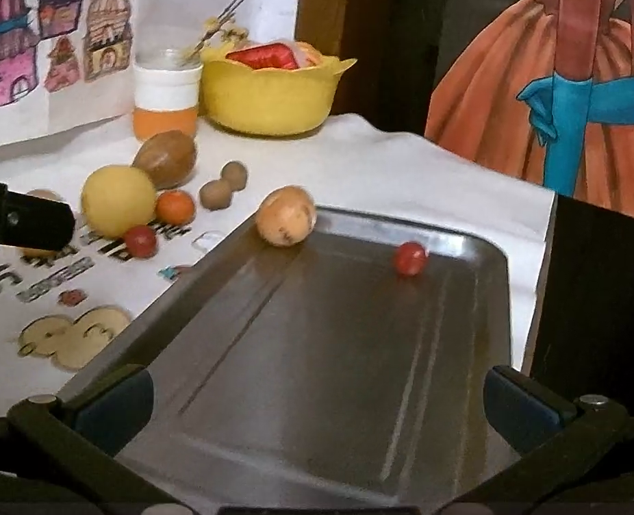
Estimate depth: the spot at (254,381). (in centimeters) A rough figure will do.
26 centimeters
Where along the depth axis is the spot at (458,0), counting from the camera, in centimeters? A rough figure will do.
81 centimeters
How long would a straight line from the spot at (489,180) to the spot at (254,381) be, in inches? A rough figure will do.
18 inches
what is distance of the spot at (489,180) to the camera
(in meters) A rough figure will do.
0.61 meters
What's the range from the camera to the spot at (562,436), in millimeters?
75 millimeters
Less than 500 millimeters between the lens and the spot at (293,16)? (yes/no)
No
